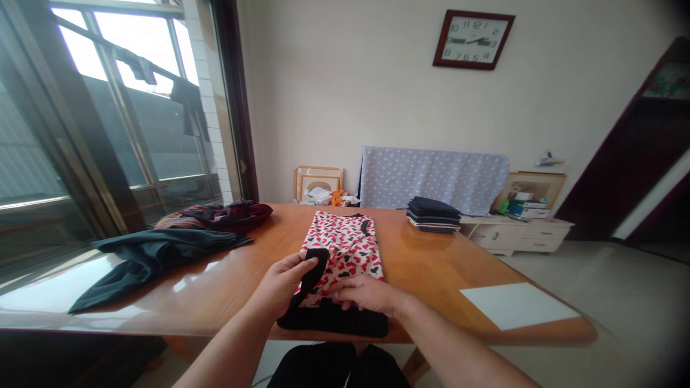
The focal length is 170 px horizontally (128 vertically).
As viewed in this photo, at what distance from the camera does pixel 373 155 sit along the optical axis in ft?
4.753

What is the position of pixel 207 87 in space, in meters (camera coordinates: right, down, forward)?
(-0.962, -1.021, 1.189)

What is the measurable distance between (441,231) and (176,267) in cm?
92.9

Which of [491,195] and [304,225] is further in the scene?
[491,195]

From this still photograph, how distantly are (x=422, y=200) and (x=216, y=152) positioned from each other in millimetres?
1654

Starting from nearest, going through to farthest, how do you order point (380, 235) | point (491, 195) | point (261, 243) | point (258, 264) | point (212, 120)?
point (258, 264), point (261, 243), point (380, 235), point (212, 120), point (491, 195)

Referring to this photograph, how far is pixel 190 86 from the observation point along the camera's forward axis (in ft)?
6.819

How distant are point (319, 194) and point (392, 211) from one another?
0.796 metres

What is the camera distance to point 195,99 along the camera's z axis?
2097mm

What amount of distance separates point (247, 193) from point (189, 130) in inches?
56.02

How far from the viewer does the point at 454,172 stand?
5.094ft

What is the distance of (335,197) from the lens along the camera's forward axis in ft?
5.156

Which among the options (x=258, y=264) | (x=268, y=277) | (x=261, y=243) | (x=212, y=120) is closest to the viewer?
(x=268, y=277)

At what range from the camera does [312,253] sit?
340mm

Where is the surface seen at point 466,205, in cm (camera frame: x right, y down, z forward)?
(117.3, 7.9, 168.6)

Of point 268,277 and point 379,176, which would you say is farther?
point 379,176

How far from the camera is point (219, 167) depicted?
1520 mm

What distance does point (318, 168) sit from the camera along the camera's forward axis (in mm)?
1720

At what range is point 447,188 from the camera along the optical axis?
5.319ft

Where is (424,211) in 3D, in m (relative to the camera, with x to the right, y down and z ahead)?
(0.331, 0.072, 0.732)

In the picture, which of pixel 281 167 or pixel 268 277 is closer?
pixel 268 277

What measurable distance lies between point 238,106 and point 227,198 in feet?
3.385

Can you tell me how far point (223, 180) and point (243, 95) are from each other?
913 millimetres
